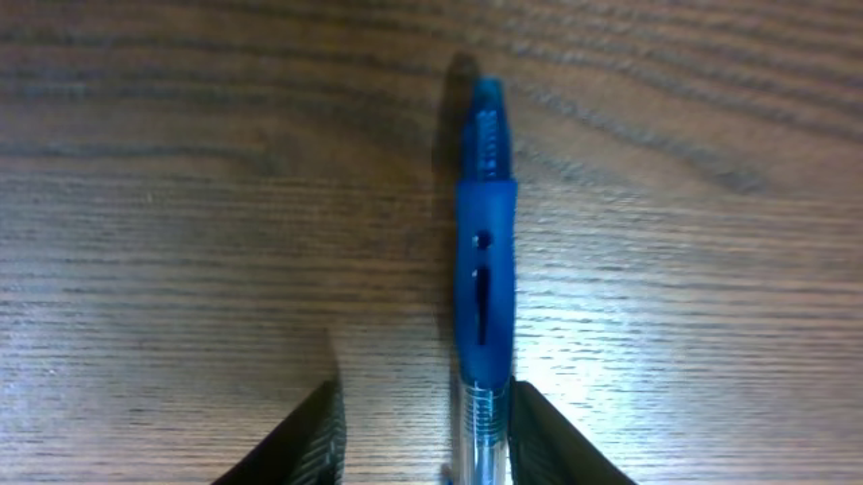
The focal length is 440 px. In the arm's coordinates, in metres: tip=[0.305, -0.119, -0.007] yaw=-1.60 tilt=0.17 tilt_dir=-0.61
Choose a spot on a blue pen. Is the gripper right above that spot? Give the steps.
Blue pen: pixel (487, 186)
Where the gripper would land: (425, 390)
Gap right in the image ≈ 0.011 m
Gap up in the image ≈ 0.047 m
Image right, in the arm's axes = (cos(yaw), sin(yaw)) = (cos(-1.60), sin(-1.60)) = (-0.029, -1.000)
Image up, in the arm's axes = (-sin(yaw), cos(yaw)) = (1.000, -0.029)
Move = gap right * image right + gap up * image up = 0.011 * (-0.029, -1.000) + 0.047 * (1.000, -0.029) = (0.047, -0.012) m
New position = tip + move = (0.305, -0.119) + (0.047, -0.012) = (0.352, -0.131) m
Distance to move = sqrt(0.047^2 + (-0.012)^2) = 0.049 m
Lined up (within 0.02 m)? 0.049 >= 0.02, so no
